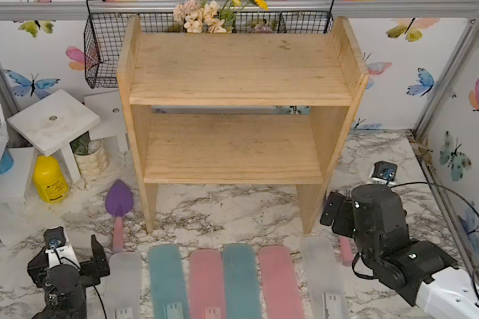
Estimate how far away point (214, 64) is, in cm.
75.9
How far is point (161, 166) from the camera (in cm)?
88.2
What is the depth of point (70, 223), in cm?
104.1
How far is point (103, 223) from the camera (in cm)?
103.9
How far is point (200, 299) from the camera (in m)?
0.904
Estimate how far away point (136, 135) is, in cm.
76.0
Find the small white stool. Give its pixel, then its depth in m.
(52, 124), 0.942 m
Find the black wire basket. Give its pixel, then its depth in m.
(101, 36), 0.986 m
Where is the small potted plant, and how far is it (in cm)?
(90, 155), 106.7 cm
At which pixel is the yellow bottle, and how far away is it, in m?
(49, 180), 0.994 m
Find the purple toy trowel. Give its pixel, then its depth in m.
(120, 201), 1.088 m
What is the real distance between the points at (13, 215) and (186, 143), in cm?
48.5
